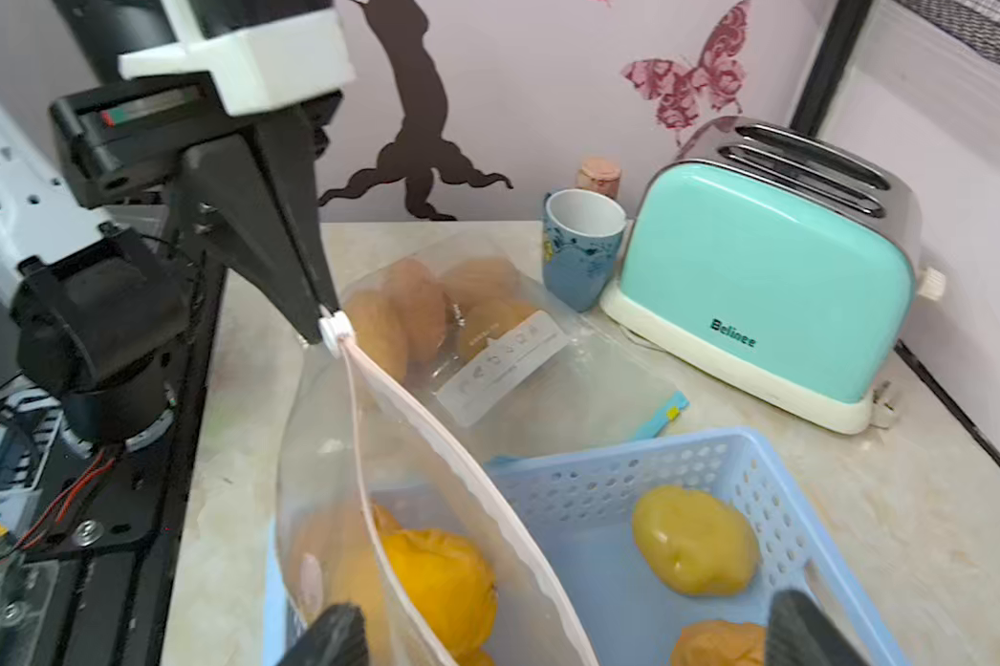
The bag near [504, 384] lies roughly 44 cm from the fingertips.
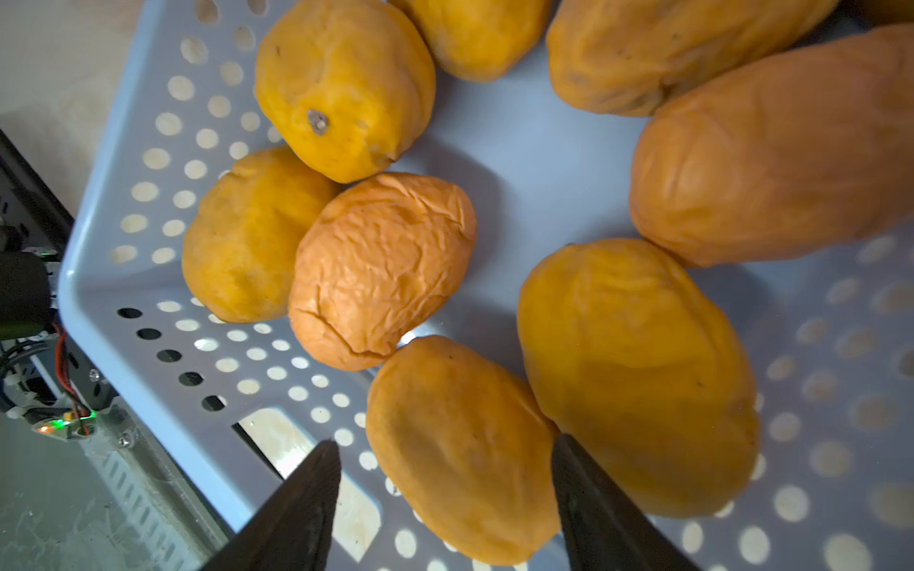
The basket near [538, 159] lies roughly 12 cm from the fingertips.
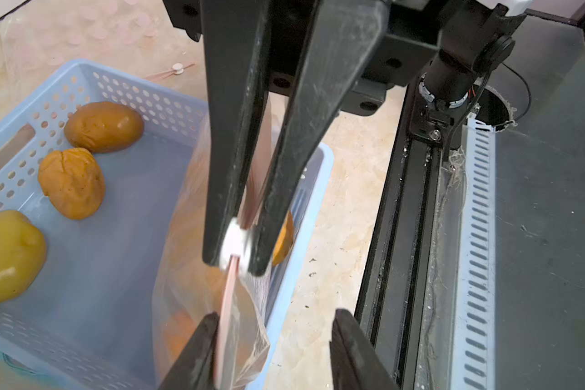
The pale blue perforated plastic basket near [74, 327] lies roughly 29 cm from the fingertips.
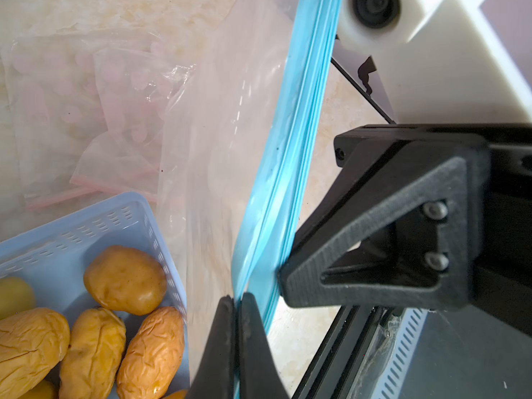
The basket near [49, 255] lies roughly 28 cm from the fingertips.
